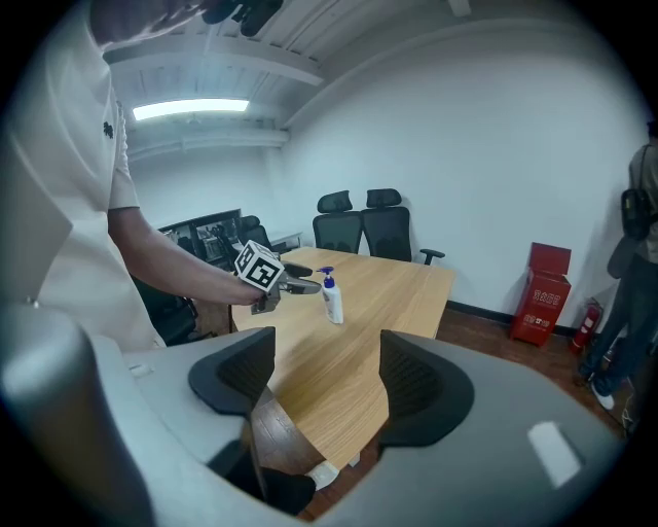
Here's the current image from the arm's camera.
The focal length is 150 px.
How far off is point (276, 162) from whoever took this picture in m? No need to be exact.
Maybe 2.1 meters.

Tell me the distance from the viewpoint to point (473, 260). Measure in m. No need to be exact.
It's 0.9 meters away.

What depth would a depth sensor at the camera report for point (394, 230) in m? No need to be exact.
Its depth is about 1.2 meters.

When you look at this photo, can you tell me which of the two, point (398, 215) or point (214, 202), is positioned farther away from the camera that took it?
Point (214, 202), I'd say.

